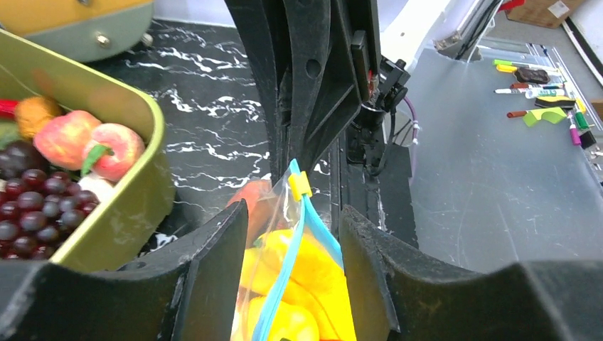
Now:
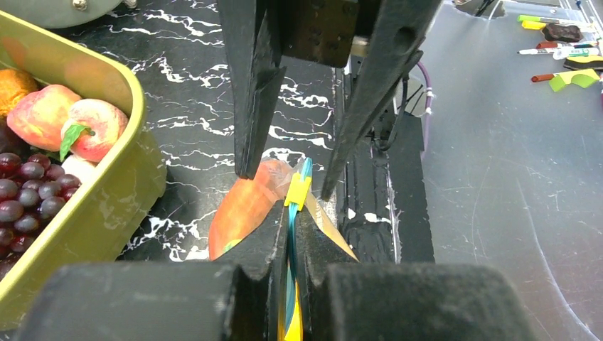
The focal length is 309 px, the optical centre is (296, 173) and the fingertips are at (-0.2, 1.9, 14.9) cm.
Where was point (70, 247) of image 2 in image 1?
[80, 260]
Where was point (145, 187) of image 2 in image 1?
[155, 205]
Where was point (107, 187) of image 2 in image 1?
[120, 205]
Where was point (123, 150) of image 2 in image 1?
[142, 169]
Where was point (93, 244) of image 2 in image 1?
[102, 257]
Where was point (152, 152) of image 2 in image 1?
[166, 172]
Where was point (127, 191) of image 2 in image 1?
[138, 209]
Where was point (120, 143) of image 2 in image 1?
[141, 162]
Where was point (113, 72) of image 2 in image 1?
[136, 99]
